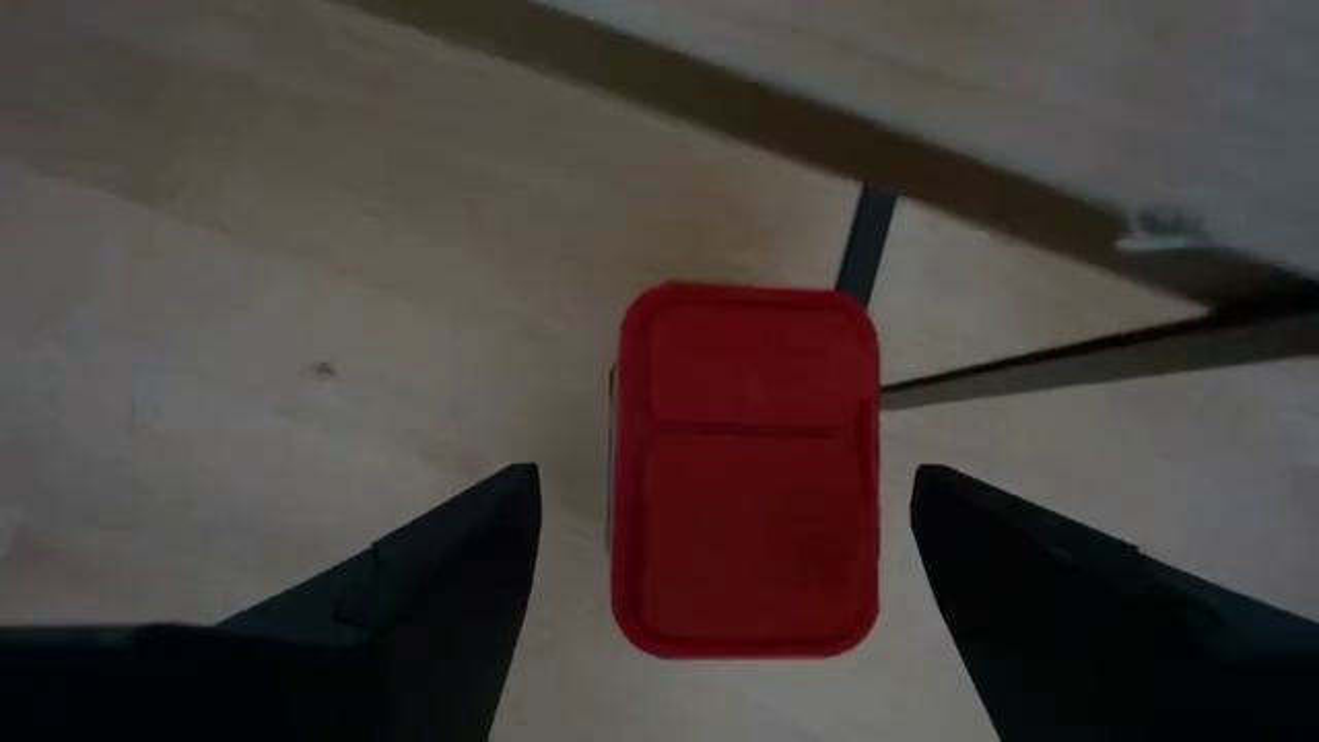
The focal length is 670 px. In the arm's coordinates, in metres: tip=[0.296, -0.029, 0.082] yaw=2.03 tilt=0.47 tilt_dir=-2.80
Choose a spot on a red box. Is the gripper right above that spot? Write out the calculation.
Red box: pixel (751, 464)
Going straight down, the gripper lands at: (726, 483)
Error right in the picture ≈ 0.004 m
Error up in the picture ≈ 0.004 m
Picture right, in the arm's axes = (cos(yaw), sin(yaw)) = (cos(2.03), sin(2.03)) = (-0.443, 0.896)
Picture up, in the arm's axes = (-sin(yaw), cos(yaw)) = (-0.896, -0.443)
Move = error right * picture right + error up * picture up = 0.004 * (-0.443, 0.896) + 0.004 * (-0.896, -0.443) = (-0.005, 0.002) m
Target = tip + move = (0.296, -0.029) + (-0.005, 0.002) = (0.291, -0.027) m
Length of the move = sqrt((-0.005)^2 + 0.002^2) = 0.005 m
Lined up (within 0.02 m)? 0.005 < 0.02, so yes
